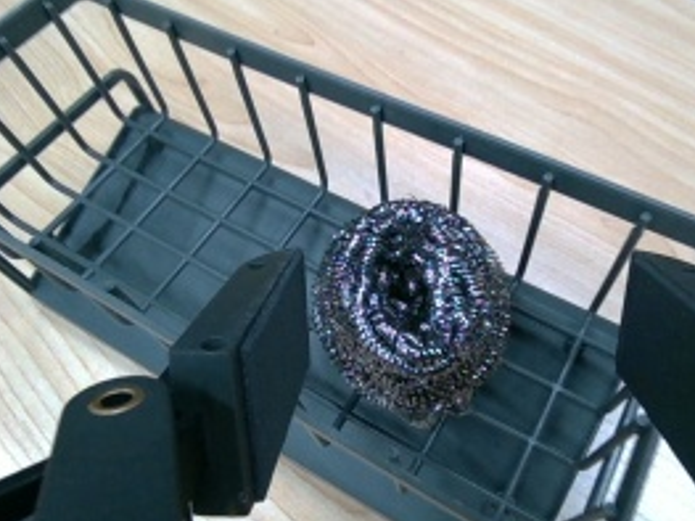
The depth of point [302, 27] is 0.345 meters.
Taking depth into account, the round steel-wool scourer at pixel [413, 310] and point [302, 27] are 0.258 meters apart.
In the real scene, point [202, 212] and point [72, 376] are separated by 0.089 meters, point to point.
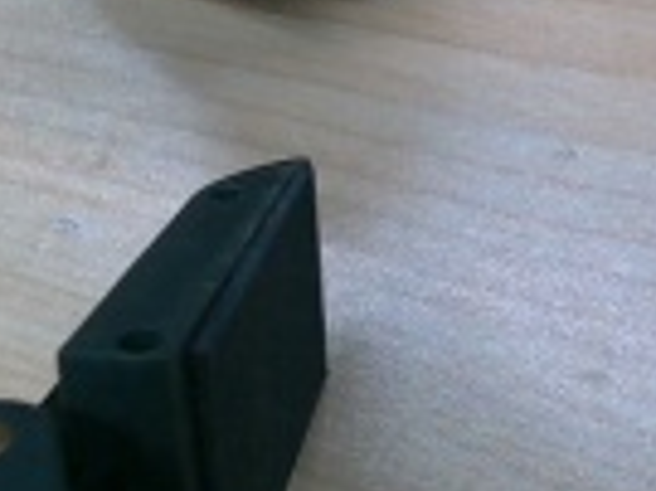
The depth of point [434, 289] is 0.114 meters.
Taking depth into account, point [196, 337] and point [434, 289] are 0.047 meters apart.
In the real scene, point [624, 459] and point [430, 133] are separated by 0.043 meters, point to point.
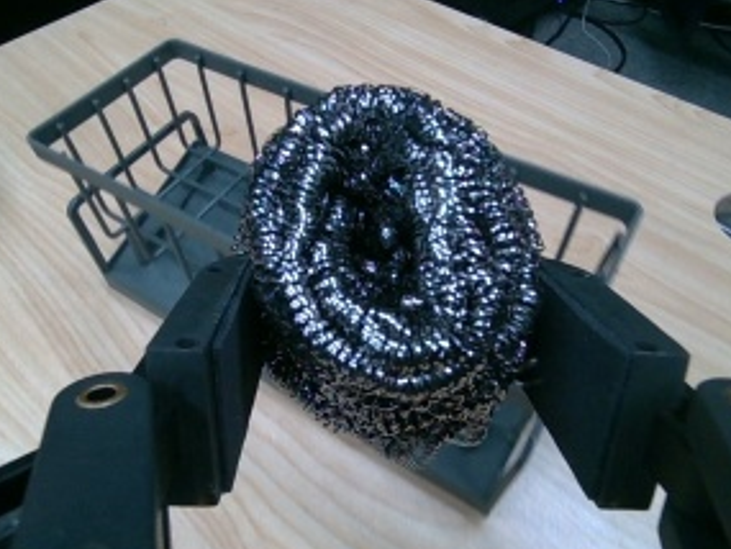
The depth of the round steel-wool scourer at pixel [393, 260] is 0.085 meters.
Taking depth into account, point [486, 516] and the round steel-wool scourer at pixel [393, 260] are 0.186 meters apart.
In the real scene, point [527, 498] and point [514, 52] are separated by 0.344 meters, point to point.
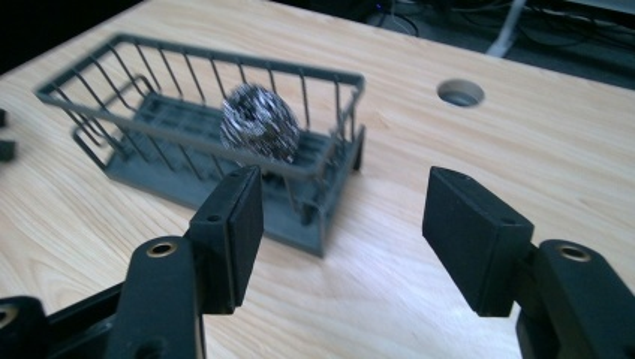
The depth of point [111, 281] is 0.254 meters.
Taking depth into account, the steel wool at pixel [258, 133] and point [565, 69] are 1.688 meters apart.
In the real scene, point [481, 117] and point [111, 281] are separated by 0.368 meters, point to point.
